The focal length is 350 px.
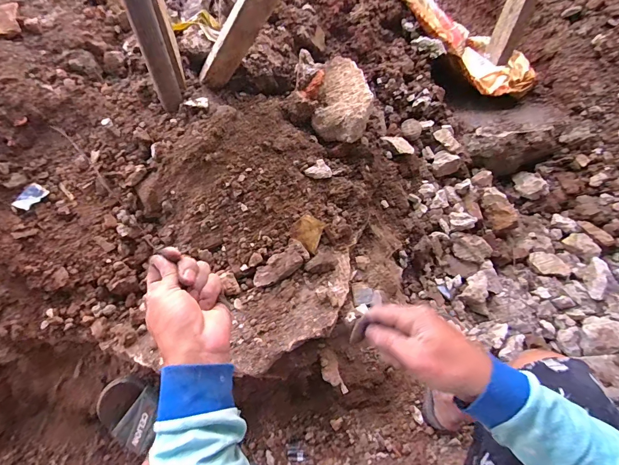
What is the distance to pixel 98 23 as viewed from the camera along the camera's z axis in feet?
2.55

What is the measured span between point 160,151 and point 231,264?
281 millimetres

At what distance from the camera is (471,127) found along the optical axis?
1.15 metres

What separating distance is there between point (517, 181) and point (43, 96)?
1.33 m

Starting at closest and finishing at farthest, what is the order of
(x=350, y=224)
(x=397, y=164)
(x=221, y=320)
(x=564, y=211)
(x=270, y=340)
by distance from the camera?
(x=221, y=320) → (x=270, y=340) → (x=350, y=224) → (x=397, y=164) → (x=564, y=211)

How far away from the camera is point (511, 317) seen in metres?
0.97

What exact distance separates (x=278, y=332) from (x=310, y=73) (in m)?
0.61

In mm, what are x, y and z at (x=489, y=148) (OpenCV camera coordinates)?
(576, -267, 1129)

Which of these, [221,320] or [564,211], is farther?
[564,211]

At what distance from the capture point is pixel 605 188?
3.654 feet

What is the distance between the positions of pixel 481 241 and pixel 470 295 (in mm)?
171

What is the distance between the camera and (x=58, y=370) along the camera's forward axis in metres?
0.77

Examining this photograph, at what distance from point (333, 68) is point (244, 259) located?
2.018 ft

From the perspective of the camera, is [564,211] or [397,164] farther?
[564,211]

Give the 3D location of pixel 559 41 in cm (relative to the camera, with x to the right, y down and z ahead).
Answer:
(84.3, -64.2, 118.7)

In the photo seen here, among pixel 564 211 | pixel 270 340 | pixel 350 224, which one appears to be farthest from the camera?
pixel 564 211

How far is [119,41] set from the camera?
0.79 m

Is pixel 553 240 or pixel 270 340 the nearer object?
pixel 270 340

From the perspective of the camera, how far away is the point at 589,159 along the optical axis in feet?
3.75

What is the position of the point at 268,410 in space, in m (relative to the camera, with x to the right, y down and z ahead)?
(-0.094, 0.411, 0.813)

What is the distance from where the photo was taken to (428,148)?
3.608ft

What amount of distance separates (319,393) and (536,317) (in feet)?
2.10

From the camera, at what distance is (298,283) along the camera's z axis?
75.7 cm
